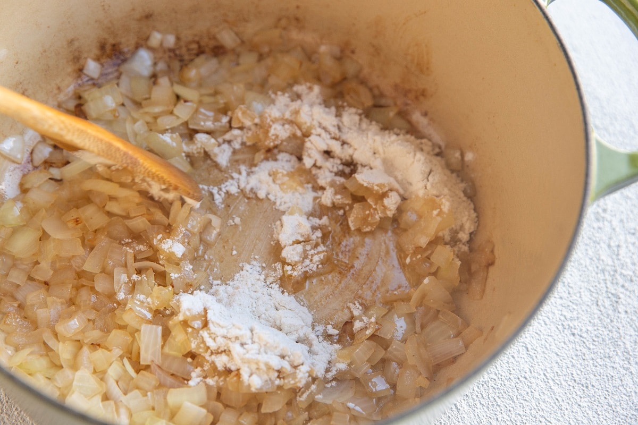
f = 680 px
Quick one: is the chopped onion piece at [150, 344] under 0.02 metres wide? (yes/no)
=> yes
What's the camera depth reading for the chopped onion piece at [150, 344]? Round it.
=> 0.25 metres
